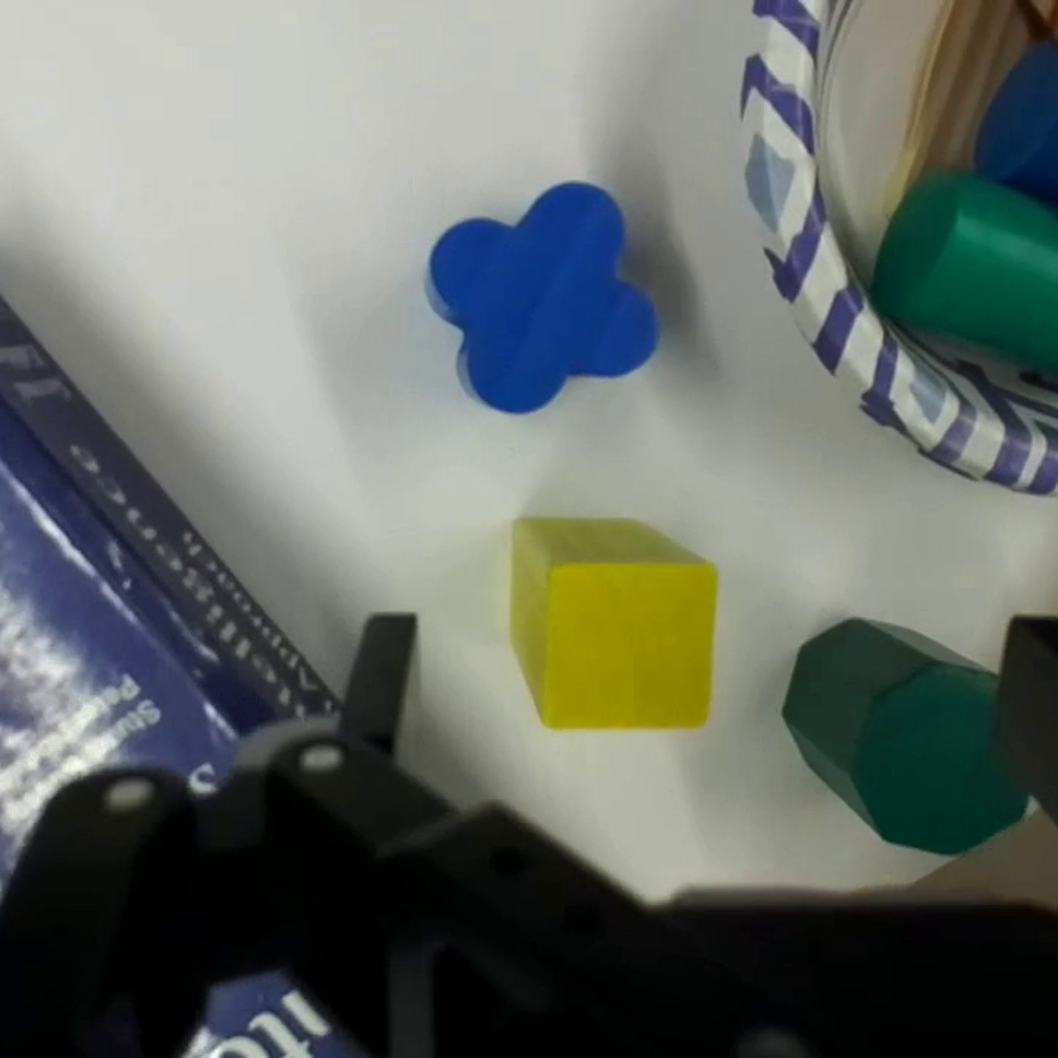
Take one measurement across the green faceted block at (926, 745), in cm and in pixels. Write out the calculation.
Actual span ≈ 5.5 cm
Edge pixels: (816, 638), (1009, 825)
Span in pixels = √((1009 − 816)² + (825 − 638)²) = 269 px
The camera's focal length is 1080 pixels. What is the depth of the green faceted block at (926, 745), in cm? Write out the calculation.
Distance = focal length × actual span ÷ span in pixels = 1080 × 5.5 ÷ 269 = 22.1 cm
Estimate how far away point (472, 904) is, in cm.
8.6
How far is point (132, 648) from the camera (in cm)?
19.2
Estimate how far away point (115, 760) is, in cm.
19.5
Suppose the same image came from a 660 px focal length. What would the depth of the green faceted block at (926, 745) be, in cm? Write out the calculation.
Distance = focal length × actual span ÷ span in pixels = 660 × 5.5 ÷ 269 = 13.5 cm
